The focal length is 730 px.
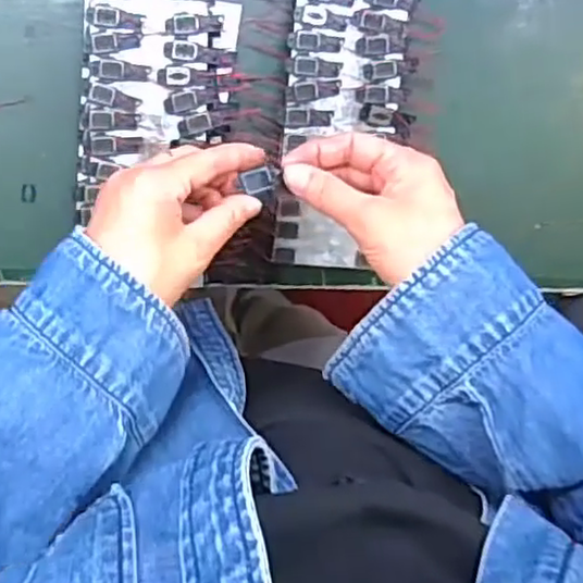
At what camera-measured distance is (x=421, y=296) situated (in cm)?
38.0

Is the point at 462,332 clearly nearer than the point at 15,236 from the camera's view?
Yes

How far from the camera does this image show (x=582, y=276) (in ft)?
2.025

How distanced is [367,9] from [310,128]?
93mm

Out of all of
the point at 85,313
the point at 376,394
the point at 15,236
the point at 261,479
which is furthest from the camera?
the point at 15,236

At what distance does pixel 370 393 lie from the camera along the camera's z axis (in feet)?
1.360

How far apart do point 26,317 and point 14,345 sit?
0.052 ft

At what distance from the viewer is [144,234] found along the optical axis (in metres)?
0.366

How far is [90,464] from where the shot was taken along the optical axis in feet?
1.129

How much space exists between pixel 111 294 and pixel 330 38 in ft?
0.863

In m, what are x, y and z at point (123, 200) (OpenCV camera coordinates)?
(-0.087, -0.047, 0.366)

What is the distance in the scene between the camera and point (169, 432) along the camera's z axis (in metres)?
0.413

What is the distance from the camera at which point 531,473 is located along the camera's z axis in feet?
1.242

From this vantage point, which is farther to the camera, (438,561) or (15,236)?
(15,236)

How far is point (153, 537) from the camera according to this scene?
0.256m

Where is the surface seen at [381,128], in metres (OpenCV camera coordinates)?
(0.063, -0.119, 0.528)

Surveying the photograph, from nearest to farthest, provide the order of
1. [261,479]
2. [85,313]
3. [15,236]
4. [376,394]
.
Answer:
[261,479] < [85,313] < [376,394] < [15,236]

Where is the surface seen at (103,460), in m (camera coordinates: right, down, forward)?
(-0.090, 0.079, 0.348)

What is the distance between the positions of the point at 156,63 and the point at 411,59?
0.184 meters

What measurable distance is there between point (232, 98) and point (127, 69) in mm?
87

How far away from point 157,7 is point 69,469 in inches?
11.91

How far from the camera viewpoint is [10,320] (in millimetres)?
360

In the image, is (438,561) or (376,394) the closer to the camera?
(438,561)
